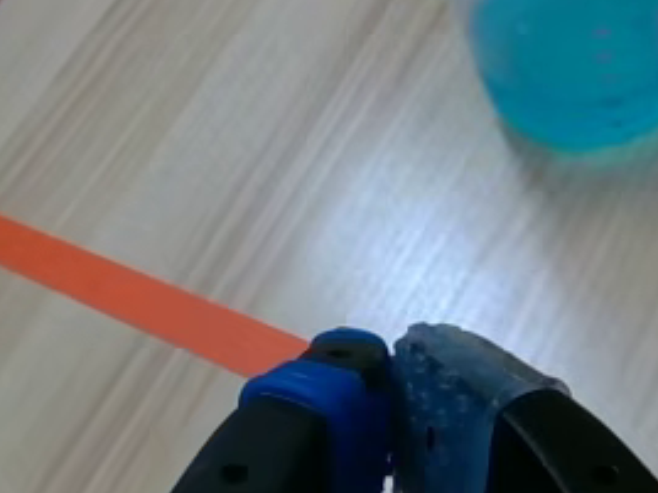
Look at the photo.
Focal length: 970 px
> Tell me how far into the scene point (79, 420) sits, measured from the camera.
~33.4 cm
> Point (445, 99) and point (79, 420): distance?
~17.5 cm
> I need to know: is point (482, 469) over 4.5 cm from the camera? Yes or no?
Yes
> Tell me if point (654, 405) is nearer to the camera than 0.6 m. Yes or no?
Yes
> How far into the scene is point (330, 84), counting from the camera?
~38.3 cm
